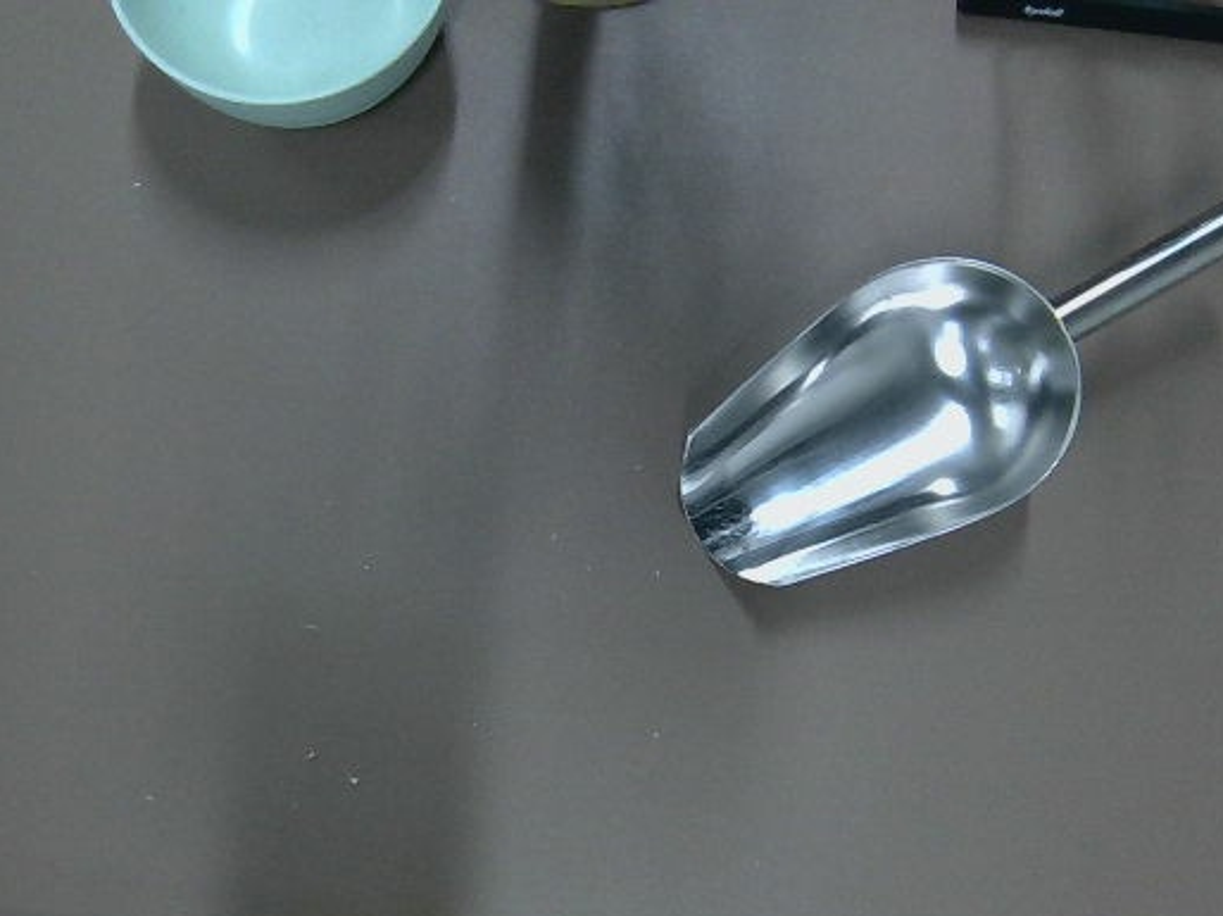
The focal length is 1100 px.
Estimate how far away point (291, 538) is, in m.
0.44
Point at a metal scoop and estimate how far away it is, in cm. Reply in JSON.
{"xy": [917, 410], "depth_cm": 40.6}
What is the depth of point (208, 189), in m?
0.45
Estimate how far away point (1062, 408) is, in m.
0.39
